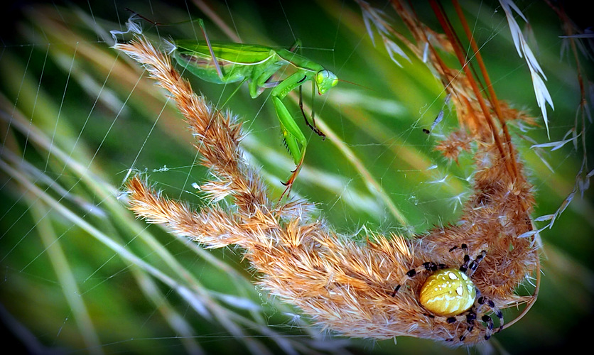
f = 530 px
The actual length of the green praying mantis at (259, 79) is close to 5.4 centimeters.
